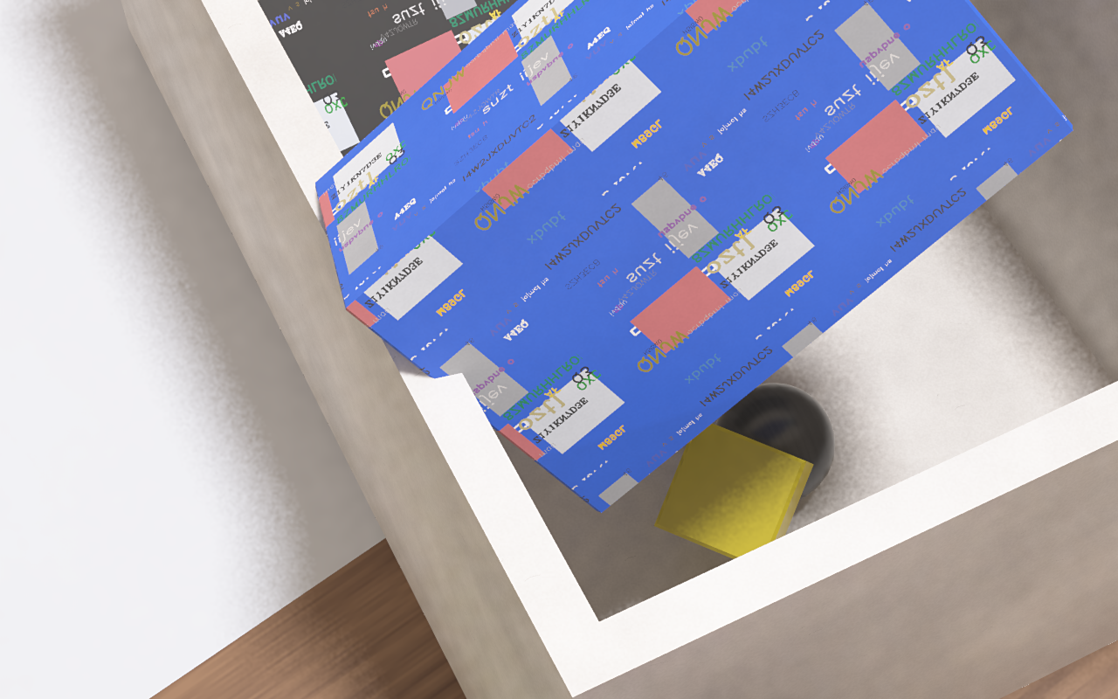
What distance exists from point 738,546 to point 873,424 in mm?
103

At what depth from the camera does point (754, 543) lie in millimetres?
629

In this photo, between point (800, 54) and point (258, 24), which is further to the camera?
point (258, 24)

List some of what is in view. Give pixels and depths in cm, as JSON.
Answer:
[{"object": "cube", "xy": [732, 493], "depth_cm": 63.1}]

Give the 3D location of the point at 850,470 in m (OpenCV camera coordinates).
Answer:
(0.097, 0.040, 0.702)

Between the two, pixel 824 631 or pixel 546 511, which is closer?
pixel 824 631

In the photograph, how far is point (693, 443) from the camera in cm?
63.4

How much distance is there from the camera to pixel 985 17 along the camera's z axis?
700mm

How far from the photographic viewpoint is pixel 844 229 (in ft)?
1.736

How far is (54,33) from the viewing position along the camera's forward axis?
80.6cm

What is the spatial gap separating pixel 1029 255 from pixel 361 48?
26.0 cm

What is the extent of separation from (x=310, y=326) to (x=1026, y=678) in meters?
0.250

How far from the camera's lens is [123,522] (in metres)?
0.697

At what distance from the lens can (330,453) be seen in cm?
71.0

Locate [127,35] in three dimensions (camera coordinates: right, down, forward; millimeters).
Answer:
(-165, -120, 805)

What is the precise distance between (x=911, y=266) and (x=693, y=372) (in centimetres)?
22.1

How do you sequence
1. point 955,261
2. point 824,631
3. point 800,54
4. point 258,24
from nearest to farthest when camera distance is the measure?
point 800,54, point 824,631, point 258,24, point 955,261

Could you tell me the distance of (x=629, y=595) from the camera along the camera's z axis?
679 mm
